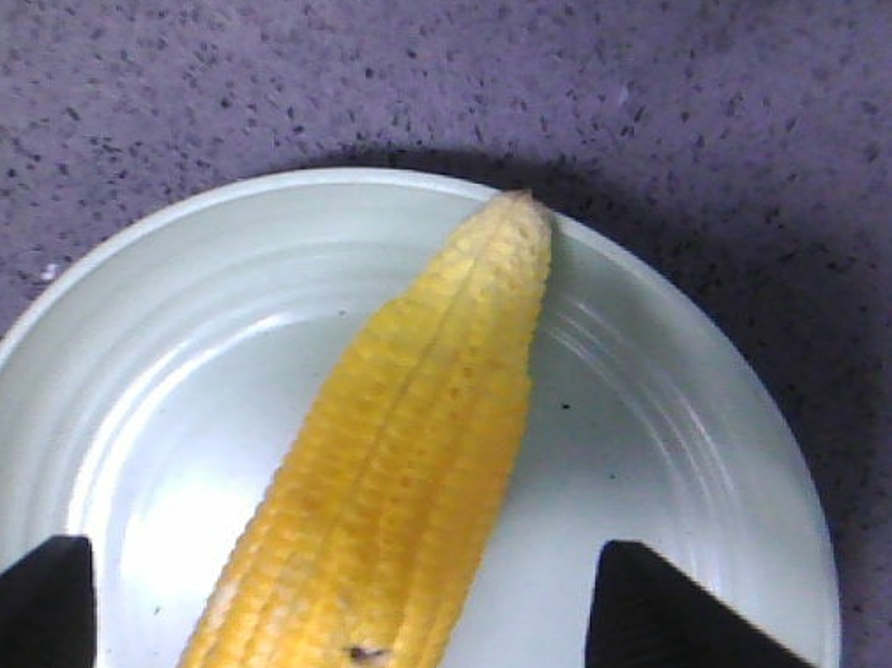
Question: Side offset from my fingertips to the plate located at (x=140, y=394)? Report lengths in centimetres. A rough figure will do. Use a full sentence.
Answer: I need to move sideways to line up with the plate located at (x=140, y=394), and the move is 5 cm to the left.

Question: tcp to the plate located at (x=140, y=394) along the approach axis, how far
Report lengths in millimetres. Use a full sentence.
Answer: Along where the gripper points, the separation between its tips and the plate located at (x=140, y=394) is 90 mm.

